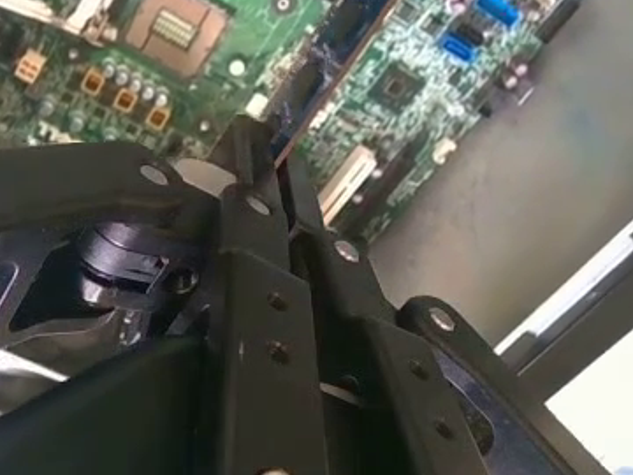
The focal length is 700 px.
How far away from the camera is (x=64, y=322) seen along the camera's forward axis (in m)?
0.10

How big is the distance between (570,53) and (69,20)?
23.3cm

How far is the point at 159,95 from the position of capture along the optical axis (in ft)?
1.12

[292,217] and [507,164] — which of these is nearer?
[292,217]

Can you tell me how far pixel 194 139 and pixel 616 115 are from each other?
7.72 inches

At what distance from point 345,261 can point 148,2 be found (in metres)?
0.24

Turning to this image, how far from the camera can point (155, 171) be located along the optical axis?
0.12 m

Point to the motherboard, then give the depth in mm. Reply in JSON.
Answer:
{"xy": [83, 71], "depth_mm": 330}

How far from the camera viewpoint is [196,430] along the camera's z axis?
0.244 ft

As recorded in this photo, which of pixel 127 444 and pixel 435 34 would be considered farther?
pixel 435 34

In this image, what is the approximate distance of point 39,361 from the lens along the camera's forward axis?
0.836ft

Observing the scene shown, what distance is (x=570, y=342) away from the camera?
0.24 m

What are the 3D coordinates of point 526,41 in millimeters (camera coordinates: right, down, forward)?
(101, -95, 342)

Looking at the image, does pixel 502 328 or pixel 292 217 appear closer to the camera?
pixel 292 217

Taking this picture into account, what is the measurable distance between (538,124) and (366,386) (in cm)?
26.4

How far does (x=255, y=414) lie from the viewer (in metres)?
0.07

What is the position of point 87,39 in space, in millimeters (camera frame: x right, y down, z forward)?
(-111, -96, 321)

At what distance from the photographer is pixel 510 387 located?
0.11 m
